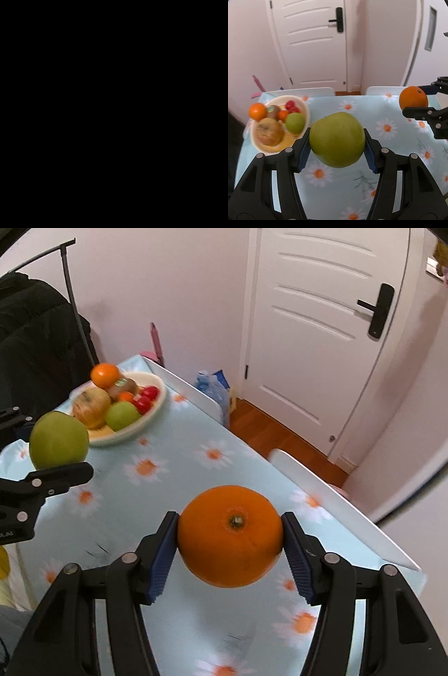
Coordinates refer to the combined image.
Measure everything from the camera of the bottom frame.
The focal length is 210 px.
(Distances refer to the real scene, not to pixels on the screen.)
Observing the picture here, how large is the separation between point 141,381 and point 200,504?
374 mm

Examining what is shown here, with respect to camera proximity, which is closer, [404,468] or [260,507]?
[260,507]

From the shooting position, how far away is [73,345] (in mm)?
507

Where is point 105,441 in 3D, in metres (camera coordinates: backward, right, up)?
(-0.286, -0.180, 0.018)

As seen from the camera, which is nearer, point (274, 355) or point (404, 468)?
point (404, 468)

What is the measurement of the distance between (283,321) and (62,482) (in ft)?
3.945

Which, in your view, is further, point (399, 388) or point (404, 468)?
point (399, 388)

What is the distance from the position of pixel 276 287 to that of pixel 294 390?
633 mm

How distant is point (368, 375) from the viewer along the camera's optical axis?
2.558 feet

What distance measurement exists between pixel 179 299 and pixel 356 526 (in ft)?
3.493

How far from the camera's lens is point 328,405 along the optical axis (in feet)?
3.488

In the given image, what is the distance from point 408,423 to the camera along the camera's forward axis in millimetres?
387

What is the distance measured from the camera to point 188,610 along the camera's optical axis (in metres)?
0.172

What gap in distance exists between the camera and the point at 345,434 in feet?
3.490

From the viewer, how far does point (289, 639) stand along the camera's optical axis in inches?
5.84

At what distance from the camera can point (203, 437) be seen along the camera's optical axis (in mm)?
324

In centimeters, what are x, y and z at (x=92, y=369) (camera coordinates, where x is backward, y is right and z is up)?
(-59.5, -46.1, 29.4)
